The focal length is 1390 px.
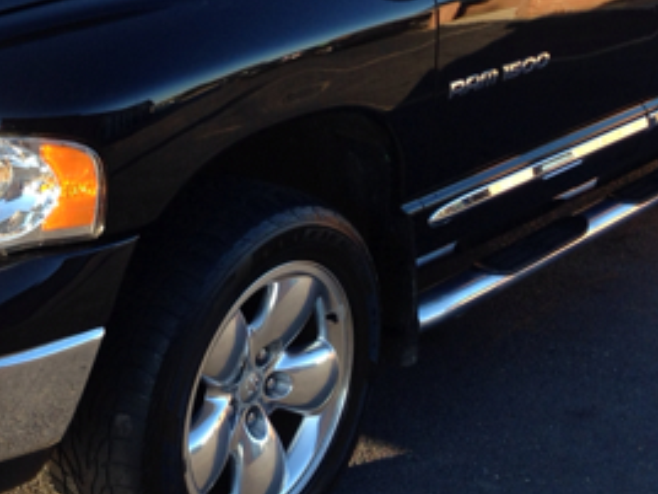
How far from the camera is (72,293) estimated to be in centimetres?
235

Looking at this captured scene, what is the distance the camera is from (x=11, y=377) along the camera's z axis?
2317 mm

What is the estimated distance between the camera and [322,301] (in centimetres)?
305

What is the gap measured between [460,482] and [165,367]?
46.0 inches

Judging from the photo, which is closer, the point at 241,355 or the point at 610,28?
the point at 241,355

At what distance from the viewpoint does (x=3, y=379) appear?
7.58 ft

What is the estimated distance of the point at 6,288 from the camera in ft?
7.42

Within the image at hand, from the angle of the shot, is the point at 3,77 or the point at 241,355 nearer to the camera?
the point at 3,77

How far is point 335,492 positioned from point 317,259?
73cm

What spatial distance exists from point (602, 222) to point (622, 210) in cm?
17

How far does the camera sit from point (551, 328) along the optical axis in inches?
176

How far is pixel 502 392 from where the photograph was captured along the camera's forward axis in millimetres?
3980

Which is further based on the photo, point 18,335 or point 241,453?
point 241,453

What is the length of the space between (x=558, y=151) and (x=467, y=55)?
61cm

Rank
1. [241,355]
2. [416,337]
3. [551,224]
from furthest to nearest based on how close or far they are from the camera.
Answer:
[551,224] → [416,337] → [241,355]

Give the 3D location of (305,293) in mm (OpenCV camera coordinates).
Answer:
(-51, 98, 2966)

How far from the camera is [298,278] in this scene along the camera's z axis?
9.59 feet

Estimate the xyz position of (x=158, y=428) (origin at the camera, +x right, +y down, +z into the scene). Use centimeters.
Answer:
(-32, 34, 258)

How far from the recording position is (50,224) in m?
2.34

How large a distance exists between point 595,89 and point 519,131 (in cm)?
39

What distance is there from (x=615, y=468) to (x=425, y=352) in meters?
0.76

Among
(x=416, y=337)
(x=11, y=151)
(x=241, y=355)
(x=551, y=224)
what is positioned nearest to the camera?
(x=11, y=151)

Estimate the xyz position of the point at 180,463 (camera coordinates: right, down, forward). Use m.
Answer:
(-0.29, 0.42, 2.69)
